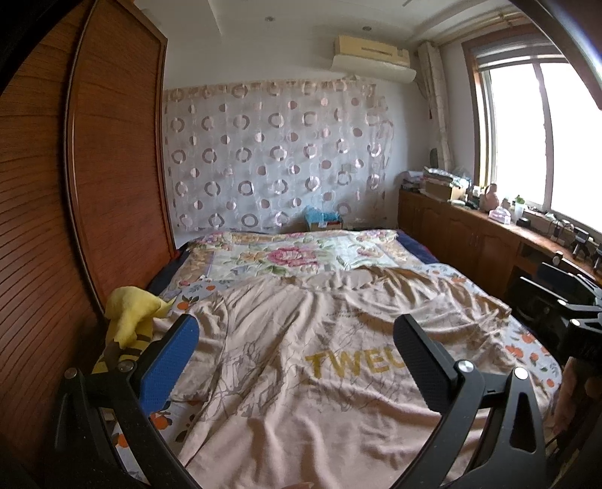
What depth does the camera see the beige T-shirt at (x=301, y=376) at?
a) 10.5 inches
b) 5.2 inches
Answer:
a
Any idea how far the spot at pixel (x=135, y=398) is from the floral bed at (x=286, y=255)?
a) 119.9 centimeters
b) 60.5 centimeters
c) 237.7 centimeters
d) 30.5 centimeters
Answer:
a
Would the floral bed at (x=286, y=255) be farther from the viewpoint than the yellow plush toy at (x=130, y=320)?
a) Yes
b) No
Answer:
a
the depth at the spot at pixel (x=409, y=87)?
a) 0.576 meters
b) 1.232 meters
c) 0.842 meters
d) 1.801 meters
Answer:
d
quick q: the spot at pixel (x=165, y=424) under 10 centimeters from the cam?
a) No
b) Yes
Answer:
a
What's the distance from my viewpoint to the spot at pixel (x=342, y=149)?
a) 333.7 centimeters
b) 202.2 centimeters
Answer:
b
